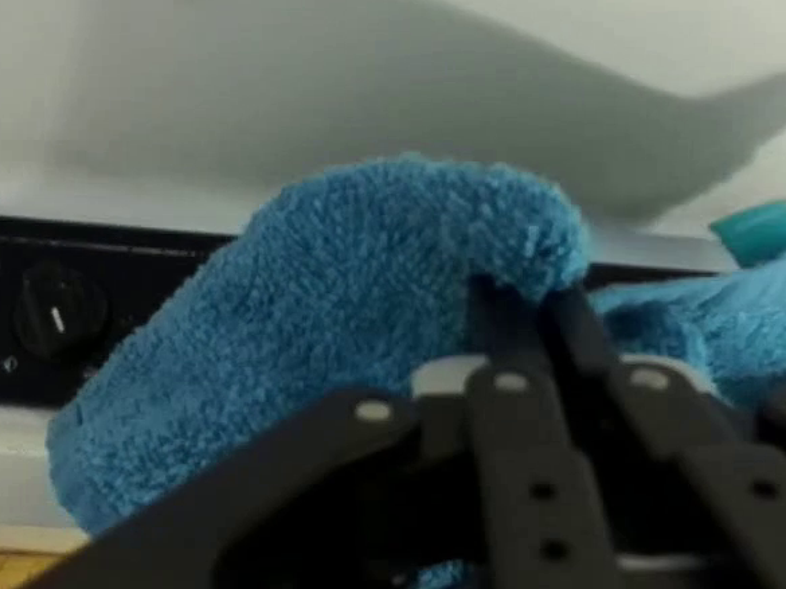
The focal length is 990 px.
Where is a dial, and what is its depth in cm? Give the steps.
Pixel: (61, 300)
Opposite edges: (40, 358), (77, 271)
Apparent span = sqrt((77 - 40)**2 + (358 - 271)**2) = 95 px
Real span ~ 2.5 cm
Depth = focal length * real span / apparent span = 990 * 2.5 / 95 = 26.1 cm
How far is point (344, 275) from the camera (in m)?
0.166
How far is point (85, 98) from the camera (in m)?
0.257
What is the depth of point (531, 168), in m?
0.265
